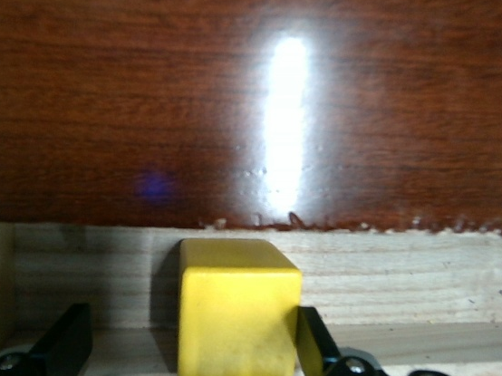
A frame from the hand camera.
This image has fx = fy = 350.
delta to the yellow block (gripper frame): 2 cm to the right / 2 cm up / 2 cm back.
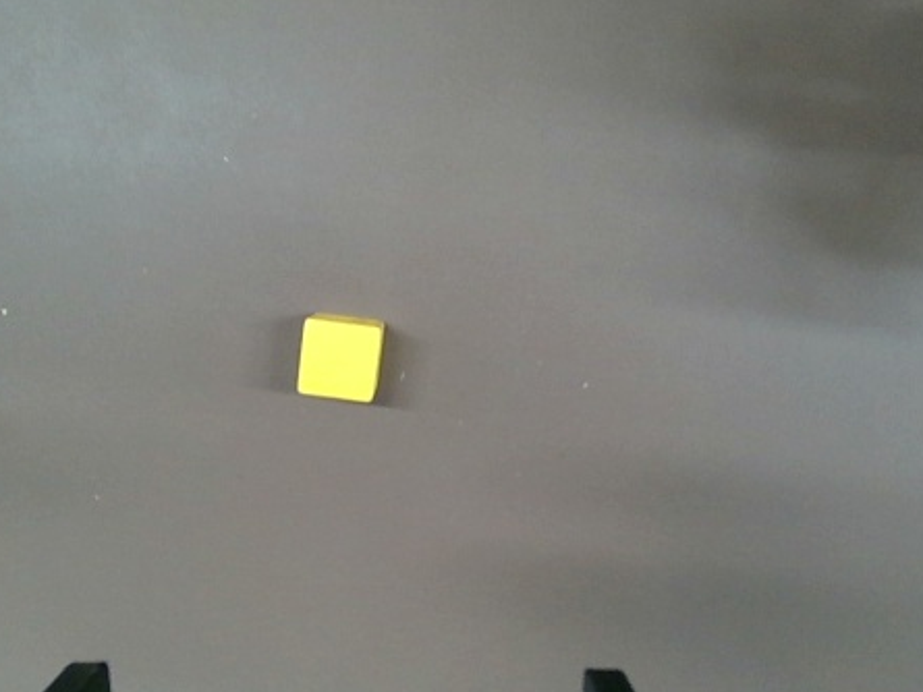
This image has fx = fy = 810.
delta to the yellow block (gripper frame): 3 cm to the left / 5 cm up / 37 cm forward.
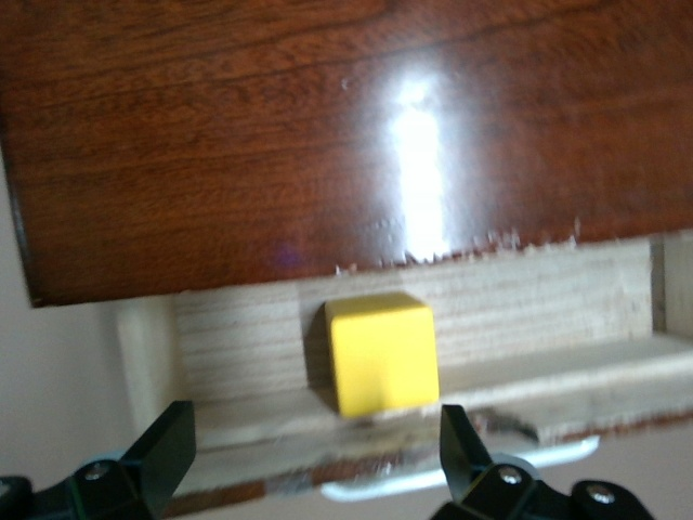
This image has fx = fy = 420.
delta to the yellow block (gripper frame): 3 cm to the right / 2 cm up / 4 cm forward.
